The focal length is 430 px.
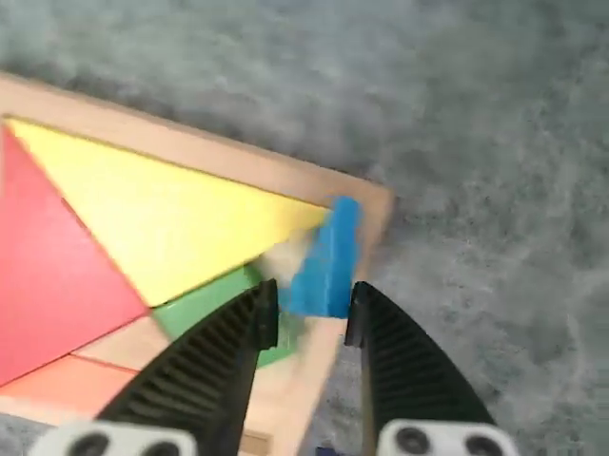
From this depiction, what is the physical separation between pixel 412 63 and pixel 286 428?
0.457 ft

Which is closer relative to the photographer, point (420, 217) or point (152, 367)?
point (152, 367)

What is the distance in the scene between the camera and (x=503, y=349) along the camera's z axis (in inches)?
6.29

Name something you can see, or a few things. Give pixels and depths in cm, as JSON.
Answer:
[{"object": "big yellow triangle", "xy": [171, 219], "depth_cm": 14.1}, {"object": "square wooden tray", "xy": [228, 158], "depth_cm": 13.3}, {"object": "big red triangle", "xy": [48, 284], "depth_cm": 15.0}]

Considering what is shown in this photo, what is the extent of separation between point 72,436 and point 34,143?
98mm

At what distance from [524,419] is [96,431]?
162 mm

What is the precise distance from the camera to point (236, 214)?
0.460 ft

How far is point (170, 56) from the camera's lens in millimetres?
130

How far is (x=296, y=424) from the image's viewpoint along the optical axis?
6.56 inches

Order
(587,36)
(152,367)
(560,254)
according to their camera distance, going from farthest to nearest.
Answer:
(560,254) > (587,36) > (152,367)

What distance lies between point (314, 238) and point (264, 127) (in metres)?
0.040

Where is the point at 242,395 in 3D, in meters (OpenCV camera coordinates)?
(-0.013, 0.039, 0.098)

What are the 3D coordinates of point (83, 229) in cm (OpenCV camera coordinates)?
(-7.1, 0.2, 14.3)

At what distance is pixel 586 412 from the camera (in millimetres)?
168

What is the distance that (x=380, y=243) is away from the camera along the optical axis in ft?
0.484

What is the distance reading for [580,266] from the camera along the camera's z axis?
147 mm

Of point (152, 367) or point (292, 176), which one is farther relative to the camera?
point (292, 176)

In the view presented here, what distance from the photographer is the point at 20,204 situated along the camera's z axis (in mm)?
142
